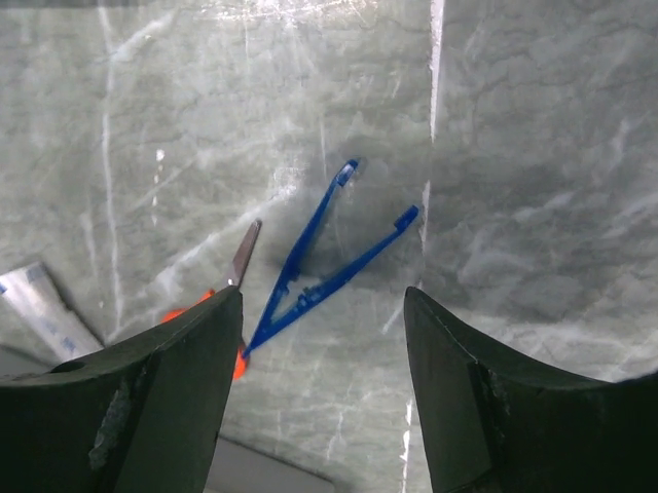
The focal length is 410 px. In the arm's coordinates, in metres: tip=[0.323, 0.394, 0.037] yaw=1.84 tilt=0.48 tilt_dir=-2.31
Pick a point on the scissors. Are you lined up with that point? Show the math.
Scissors: pixel (233, 276)
Going straight down, the gripper lands at: (332, 275)
Offset right in the picture: about -0.044 m
Offset up in the picture: about -0.006 m
Picture right, in the arm's axes = (cos(yaw), sin(yaw)) = (cos(1.84), sin(1.84)) = (-0.266, 0.964)
Picture up, in the arm's axes = (-sin(yaw), cos(yaw)) = (-0.964, -0.266)
Move = offset right * picture right + offset up * picture up = -0.044 * (-0.266, 0.964) + (-0.006) * (-0.964, -0.266) = (0.017, -0.041) m
Goal = tip + move = (0.323, 0.394) + (0.017, -0.041) = (0.340, 0.353) m
Distance to move = sqrt(0.017^2 + (-0.041)^2) = 0.044 m
Lined up (within 0.02 m)? 0.044 >= 0.02, so no
